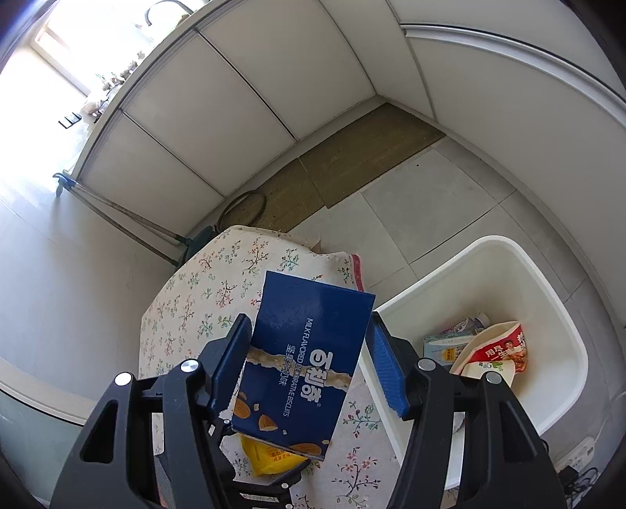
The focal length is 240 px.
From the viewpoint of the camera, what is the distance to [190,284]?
1.608 ft

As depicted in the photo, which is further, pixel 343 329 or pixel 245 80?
pixel 245 80

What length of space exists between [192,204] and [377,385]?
1044 millimetres

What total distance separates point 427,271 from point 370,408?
380 millimetres

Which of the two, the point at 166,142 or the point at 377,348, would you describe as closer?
the point at 377,348

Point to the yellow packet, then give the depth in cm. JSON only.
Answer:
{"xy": [270, 456], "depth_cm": 22.3}

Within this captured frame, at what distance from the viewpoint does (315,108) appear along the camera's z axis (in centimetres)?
82.2

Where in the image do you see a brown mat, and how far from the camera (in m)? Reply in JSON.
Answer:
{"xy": [352, 165], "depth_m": 0.798}

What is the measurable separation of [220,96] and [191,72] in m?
0.157

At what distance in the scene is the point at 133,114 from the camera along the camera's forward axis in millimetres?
599

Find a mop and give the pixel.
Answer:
[117, 212]

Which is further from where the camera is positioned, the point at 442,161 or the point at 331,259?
the point at 442,161

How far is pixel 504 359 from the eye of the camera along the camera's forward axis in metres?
0.247

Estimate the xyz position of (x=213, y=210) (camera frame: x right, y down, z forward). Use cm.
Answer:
(-44.7, -22.5, 105.3)

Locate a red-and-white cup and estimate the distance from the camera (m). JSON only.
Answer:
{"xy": [497, 352], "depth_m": 0.260}

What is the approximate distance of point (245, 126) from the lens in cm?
80.6

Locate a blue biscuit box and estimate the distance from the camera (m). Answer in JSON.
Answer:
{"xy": [305, 360], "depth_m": 0.099}

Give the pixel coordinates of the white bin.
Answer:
[563,313]

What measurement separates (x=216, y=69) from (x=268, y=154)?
0.428 m

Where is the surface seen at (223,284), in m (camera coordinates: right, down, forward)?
(-0.160, 0.048, 0.437)

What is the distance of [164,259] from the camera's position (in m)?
0.998

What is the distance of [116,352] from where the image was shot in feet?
1.883

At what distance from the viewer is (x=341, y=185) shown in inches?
30.81
